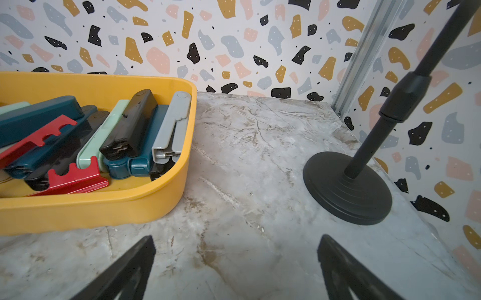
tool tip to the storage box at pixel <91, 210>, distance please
14.0 centimetres

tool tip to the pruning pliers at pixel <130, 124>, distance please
20.5 centimetres

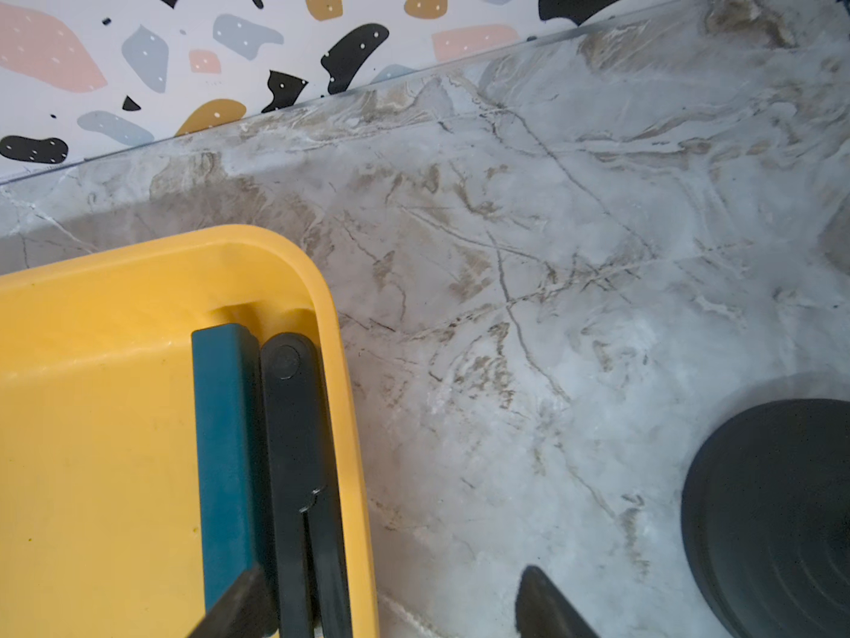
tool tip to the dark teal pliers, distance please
11.3 centimetres

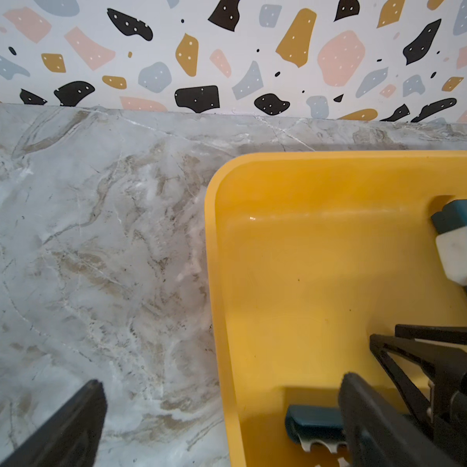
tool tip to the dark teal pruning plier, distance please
12.5 centimetres

